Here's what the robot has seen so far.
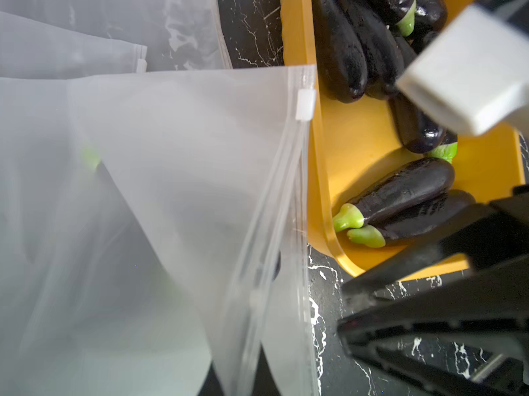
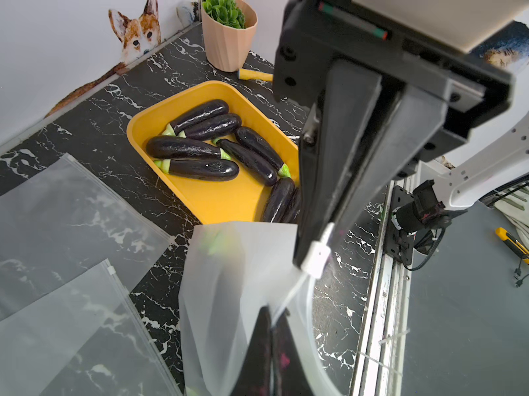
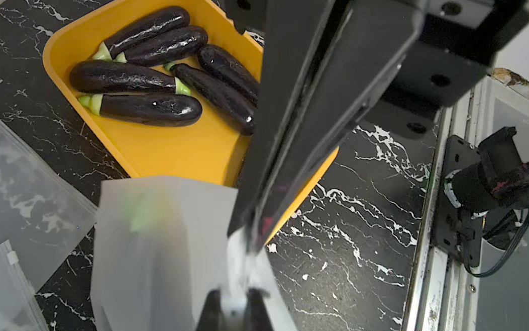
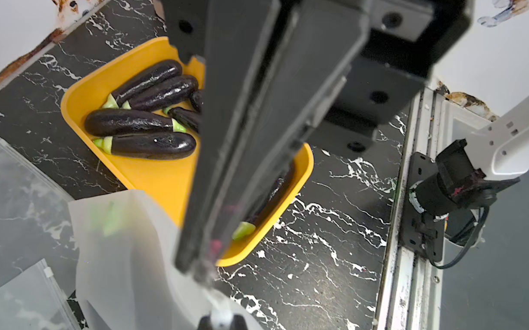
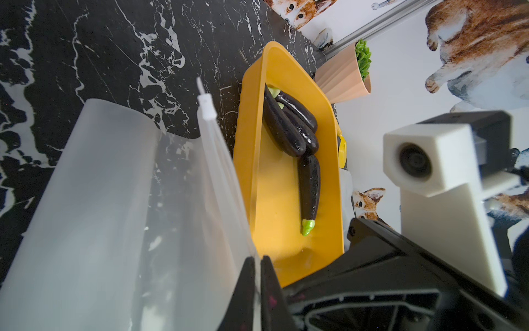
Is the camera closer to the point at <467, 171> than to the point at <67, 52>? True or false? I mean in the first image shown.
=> false
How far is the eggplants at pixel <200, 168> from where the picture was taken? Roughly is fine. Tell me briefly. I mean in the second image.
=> Looks like 429mm.
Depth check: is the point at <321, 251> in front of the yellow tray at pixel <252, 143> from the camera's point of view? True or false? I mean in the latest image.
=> false
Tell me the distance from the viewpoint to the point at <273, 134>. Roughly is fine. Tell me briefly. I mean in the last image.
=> 346mm, roughly.
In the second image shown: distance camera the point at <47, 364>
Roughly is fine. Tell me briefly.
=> I'd estimate 301mm.
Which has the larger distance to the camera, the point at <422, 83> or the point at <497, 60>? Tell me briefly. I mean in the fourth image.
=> The point at <497, 60> sits farther back.
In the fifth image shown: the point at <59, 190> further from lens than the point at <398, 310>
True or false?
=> true
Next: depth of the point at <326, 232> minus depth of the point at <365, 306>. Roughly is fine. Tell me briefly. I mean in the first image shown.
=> 40mm behind.
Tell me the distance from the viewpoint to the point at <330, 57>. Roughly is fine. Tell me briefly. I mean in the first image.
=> Roughly 226mm.
